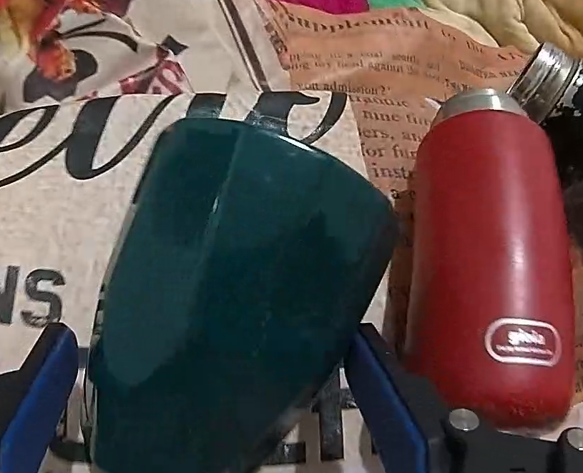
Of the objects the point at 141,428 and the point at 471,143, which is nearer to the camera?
the point at 141,428

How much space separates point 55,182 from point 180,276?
10.3 cm

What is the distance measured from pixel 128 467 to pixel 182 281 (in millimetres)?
55

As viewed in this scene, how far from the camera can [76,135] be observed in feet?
0.563

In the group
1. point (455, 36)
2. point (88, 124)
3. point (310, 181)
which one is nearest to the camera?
point (310, 181)

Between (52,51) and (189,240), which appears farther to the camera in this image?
(52,51)

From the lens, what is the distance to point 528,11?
47.6 cm

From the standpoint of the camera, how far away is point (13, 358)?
0.414 feet

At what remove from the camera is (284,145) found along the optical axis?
91 mm

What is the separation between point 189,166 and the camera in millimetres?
95

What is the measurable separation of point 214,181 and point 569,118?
0.186 meters

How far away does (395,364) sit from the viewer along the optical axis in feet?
0.320

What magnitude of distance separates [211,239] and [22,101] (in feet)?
0.840

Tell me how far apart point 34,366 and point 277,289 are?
5.7 cm

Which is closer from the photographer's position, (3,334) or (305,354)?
(305,354)

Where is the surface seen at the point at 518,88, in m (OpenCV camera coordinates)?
(0.122, -0.074, 0.200)

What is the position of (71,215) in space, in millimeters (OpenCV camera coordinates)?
(-85, -8, 155)

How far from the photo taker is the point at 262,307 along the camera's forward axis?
0.093 metres

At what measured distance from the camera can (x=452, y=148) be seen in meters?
0.146

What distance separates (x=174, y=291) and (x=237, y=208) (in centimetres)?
2.3

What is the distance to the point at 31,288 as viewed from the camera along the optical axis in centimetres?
13.9

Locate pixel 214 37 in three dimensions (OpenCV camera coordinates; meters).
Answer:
(-0.058, -0.161, 0.326)

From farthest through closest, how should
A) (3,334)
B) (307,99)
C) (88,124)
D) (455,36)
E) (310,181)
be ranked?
1. (455,36)
2. (307,99)
3. (88,124)
4. (3,334)
5. (310,181)
